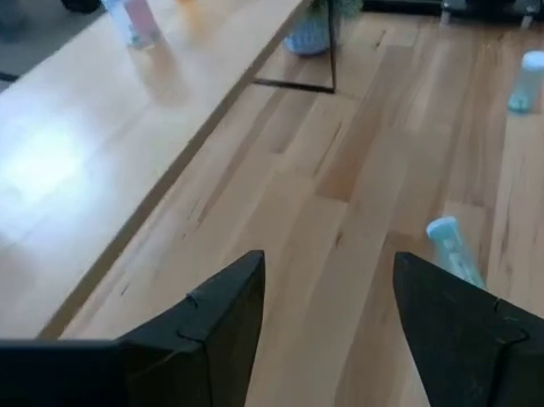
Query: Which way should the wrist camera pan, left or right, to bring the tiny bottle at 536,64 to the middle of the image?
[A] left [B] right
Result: [B]
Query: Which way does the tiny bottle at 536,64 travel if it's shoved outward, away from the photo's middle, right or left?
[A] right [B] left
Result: [A]
